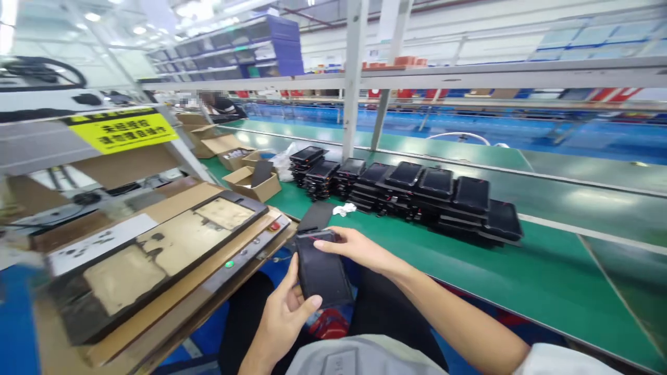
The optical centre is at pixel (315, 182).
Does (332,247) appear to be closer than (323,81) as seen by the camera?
Yes

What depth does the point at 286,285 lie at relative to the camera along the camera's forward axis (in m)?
0.287

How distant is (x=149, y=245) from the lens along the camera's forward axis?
390 mm

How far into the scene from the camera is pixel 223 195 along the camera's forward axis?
1.821 feet

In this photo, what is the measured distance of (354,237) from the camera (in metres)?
0.302

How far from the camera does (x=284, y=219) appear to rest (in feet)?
1.878

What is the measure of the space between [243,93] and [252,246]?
660.5cm

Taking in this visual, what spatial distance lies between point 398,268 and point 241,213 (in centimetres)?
41.7

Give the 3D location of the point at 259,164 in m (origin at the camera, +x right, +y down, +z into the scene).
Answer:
(-0.253, -0.110, 0.739)

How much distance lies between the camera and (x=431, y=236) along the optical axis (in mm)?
562

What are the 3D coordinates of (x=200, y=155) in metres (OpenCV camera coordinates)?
(-0.811, -0.261, 1.150)

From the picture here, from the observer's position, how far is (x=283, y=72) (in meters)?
0.765

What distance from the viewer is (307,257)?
30.6 cm

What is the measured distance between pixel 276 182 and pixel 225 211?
0.291 m

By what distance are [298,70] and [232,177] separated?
74.8 cm

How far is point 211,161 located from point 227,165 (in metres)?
0.404

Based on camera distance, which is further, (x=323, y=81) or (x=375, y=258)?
(x=323, y=81)

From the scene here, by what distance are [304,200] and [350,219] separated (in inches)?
9.14

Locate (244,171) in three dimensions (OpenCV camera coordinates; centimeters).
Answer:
(-33.7, -7.5, 77.4)

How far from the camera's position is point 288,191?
2.703 ft
